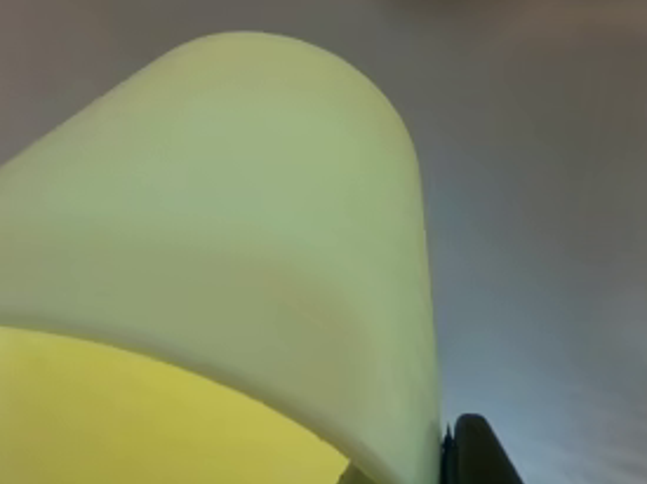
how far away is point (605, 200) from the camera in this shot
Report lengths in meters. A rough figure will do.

around 0.29 m

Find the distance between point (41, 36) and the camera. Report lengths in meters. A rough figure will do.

around 0.31 m

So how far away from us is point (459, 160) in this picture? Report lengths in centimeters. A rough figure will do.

around 30 cm

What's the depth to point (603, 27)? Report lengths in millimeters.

around 277 mm

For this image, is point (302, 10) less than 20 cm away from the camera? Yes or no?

no

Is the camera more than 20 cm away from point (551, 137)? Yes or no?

yes

